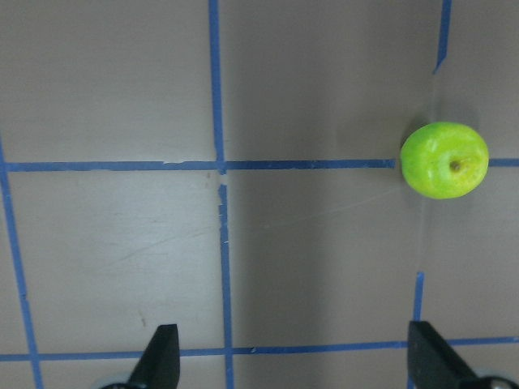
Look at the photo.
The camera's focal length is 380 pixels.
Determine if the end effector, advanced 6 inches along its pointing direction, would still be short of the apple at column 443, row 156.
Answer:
yes
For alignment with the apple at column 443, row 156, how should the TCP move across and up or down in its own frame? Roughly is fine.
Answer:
16 centimeters to the right, 7 centimeters up
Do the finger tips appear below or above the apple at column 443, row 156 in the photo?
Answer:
below
